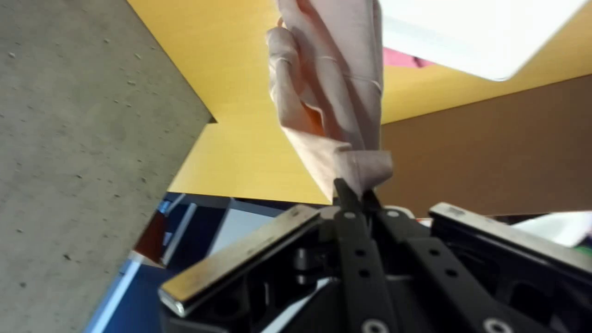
How far into the scene is the spot at pixel (50, 275), counting from the camera, in mm? Digits only.
642
How far into the scene is the spot at pixel (97, 159), counting from the camera, in mm? Digits only.
702
How far into the scene is the spot at pixel (199, 77), counting from the camera, in mm? Digits only.
870
